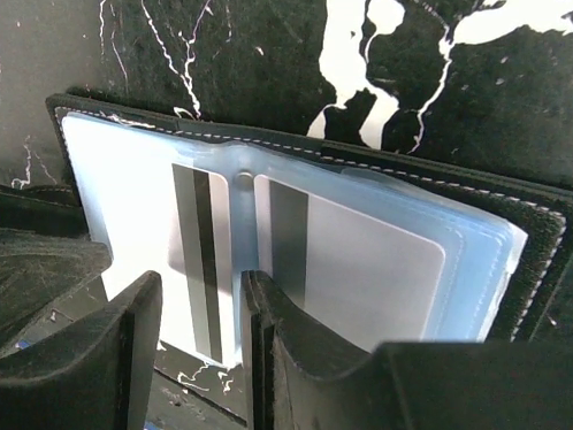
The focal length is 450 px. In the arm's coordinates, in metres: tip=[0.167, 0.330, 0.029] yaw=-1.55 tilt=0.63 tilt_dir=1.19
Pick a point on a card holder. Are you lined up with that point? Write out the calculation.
Card holder: at (552, 216)
Going straight down, the gripper lands at: (210, 268)
Gap right in the picture: about 0.082 m
Gap up in the picture: about 0.049 m
Picture right, in the arm's axes = (cos(yaw), sin(yaw)) = (cos(-1.55), sin(-1.55)) = (0.021, -1.000)
Picture up, in the arm's axes = (-sin(yaw), cos(yaw)) = (1.000, 0.021)
Move = gap right * picture right + gap up * picture up = 0.082 * (0.021, -1.000) + 0.049 * (1.000, 0.021) = (0.051, -0.081) m
Goal = tip + move = (0.167, 0.330) + (0.051, -0.081) = (0.218, 0.249) m
Length of the move = sqrt(0.051^2 + (-0.081)^2) = 0.096 m
Lined up (within 0.02 m)? 0.096 >= 0.02, so no
